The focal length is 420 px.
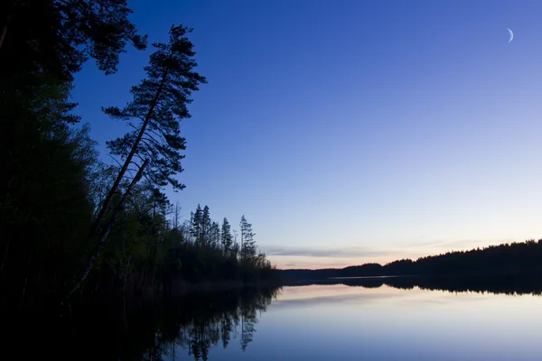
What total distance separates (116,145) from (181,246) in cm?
5979

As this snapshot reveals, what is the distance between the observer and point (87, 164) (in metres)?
33.0

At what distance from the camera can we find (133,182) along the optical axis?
2188cm

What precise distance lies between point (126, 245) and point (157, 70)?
24.2 metres

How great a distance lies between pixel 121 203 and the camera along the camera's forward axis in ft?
74.0

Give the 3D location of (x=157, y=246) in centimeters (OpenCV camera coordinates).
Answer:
(-1551, 908, 5794)

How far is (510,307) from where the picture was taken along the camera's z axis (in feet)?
101

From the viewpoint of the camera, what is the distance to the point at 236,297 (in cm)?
5438

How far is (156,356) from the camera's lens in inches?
622

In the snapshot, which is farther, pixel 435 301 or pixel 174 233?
pixel 174 233

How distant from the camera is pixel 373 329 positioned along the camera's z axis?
2138 centimetres

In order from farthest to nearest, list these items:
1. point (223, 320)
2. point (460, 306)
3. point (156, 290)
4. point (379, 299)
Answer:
1. point (156, 290)
2. point (379, 299)
3. point (460, 306)
4. point (223, 320)

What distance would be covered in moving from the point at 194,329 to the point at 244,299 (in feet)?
88.1

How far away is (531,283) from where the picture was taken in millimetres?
69000

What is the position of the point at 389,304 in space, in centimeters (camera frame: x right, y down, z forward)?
(1024, 1070, 3650)

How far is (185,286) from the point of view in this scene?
7856 cm

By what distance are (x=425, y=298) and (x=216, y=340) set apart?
99.8 feet

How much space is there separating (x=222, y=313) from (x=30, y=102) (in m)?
20.4

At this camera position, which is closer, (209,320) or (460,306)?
(209,320)

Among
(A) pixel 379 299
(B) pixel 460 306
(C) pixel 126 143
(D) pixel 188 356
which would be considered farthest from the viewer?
(A) pixel 379 299

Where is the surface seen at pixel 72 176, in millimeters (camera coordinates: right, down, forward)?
(-10197, -209, 21781)

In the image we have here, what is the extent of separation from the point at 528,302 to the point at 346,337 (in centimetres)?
2311

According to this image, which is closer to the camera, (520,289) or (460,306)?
(460,306)
